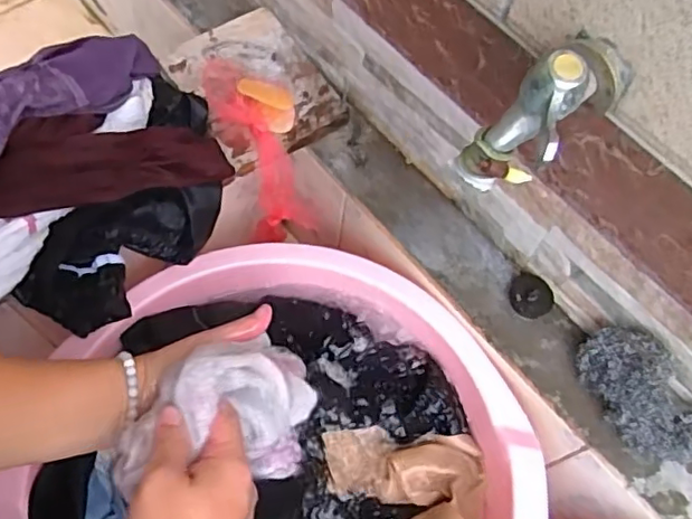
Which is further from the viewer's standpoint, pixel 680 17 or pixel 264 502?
pixel 264 502

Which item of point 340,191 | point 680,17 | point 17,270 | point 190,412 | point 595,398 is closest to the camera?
point 680,17

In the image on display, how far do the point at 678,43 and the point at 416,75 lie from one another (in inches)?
9.12

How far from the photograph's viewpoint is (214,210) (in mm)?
555

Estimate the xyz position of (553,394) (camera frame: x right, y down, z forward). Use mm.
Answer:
(172, 111, 543)

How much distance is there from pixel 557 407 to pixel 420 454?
0.120 meters

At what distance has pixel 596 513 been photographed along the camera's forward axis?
578mm

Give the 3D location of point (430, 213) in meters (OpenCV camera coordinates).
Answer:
(0.079, -0.043, 0.609)

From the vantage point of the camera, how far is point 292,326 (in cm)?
60.0

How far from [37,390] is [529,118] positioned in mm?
333

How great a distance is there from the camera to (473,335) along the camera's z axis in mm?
567

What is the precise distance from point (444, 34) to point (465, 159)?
6.08 inches

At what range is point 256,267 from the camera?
1.914 ft

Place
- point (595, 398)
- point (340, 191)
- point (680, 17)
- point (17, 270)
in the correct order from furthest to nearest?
point (340, 191)
point (595, 398)
point (17, 270)
point (680, 17)

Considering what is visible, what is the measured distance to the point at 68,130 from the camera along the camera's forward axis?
1.601 ft

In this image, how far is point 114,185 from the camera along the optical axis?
0.505 meters

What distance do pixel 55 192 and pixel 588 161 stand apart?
0.387 metres

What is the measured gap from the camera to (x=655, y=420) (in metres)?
0.505

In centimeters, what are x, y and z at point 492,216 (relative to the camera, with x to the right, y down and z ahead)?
(13.0, -3.8, 58.2)

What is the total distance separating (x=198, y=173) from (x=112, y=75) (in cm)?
10.2

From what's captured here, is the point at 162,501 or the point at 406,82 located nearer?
the point at 162,501

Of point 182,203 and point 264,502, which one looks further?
point 182,203

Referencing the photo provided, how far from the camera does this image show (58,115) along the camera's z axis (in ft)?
1.569
